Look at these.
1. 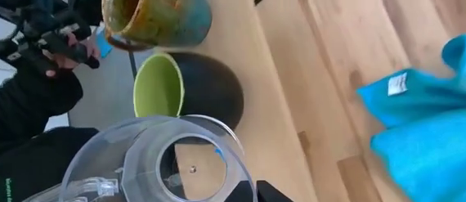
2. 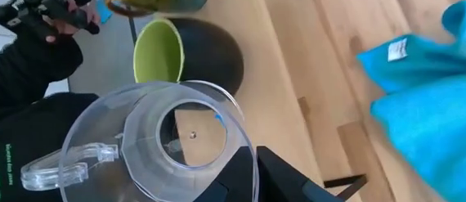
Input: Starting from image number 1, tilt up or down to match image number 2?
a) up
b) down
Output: b) down
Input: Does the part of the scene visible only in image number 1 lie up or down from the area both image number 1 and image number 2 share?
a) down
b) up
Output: b) up
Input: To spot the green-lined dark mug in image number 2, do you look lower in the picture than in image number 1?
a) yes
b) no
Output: b) no
